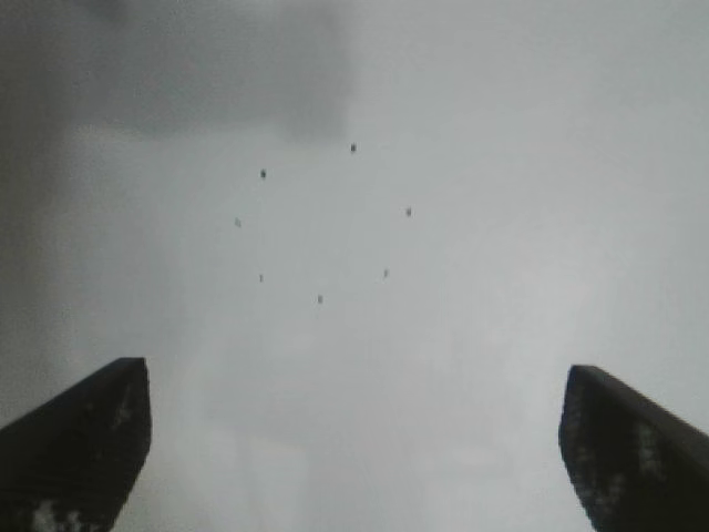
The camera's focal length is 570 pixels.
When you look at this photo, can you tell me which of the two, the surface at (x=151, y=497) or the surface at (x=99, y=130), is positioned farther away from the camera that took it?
the surface at (x=151, y=497)

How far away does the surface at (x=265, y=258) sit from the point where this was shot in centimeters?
approximately 29.9 cm

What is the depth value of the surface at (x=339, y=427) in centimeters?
approximately 32.1 cm

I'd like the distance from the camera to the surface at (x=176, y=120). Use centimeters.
approximately 28.3 cm

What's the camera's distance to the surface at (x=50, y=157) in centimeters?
approximately 29.1 cm

